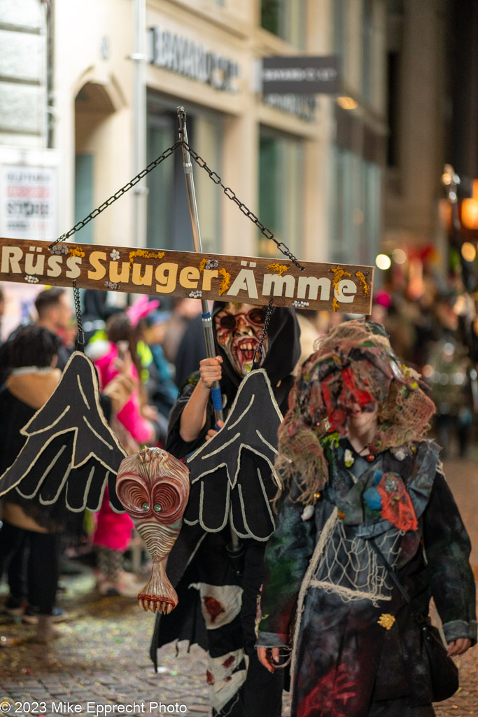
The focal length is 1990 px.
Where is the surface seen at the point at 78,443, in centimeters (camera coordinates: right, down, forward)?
(-62, 33, 770)

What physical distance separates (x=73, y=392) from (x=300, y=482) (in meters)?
2.02

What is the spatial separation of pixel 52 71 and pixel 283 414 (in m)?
10.6

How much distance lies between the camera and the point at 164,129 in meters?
23.2

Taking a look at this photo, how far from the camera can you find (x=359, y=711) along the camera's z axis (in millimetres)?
5570

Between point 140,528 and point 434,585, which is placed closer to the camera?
point 434,585

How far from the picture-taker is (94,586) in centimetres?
1331

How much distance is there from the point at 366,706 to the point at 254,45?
21760mm

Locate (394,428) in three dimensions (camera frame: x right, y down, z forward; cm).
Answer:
(45, 20, 576)

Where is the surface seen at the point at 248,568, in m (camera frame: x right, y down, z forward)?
(0.03, 0.80, 7.57)

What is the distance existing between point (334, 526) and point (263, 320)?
6.67 feet

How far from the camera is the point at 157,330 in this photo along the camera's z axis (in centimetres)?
1552

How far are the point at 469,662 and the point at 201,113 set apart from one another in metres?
16.3

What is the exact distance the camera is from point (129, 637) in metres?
11.0

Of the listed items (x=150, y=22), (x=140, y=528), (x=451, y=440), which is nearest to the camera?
(x=140, y=528)

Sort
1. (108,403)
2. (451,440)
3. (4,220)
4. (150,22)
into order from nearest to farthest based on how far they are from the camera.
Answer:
1. (108,403)
2. (4,220)
3. (150,22)
4. (451,440)

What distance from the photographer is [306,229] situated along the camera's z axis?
109 ft

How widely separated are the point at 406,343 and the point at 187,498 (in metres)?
19.3

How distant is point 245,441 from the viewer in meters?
7.32

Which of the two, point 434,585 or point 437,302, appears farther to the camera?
point 437,302

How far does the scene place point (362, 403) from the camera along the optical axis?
5.68 m

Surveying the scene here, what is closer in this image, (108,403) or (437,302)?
(108,403)

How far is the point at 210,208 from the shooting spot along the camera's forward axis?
26.1 m
